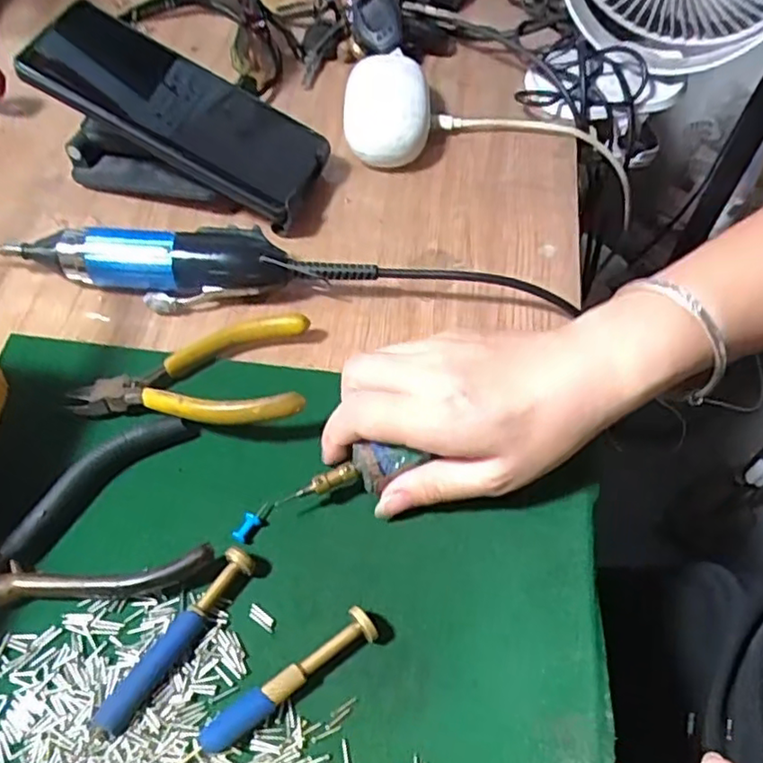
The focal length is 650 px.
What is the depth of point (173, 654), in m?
0.26
